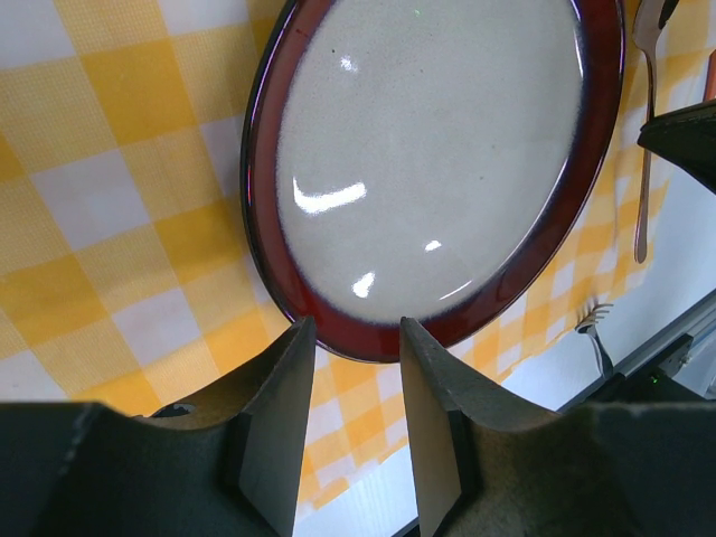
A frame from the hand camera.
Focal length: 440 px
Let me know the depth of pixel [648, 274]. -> Approximately 41.4 cm
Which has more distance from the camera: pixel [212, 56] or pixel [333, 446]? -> Pixel [333, 446]
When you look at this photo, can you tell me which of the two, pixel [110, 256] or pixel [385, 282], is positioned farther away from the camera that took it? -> Pixel [385, 282]
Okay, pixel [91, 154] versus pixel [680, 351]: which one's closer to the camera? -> Pixel [91, 154]
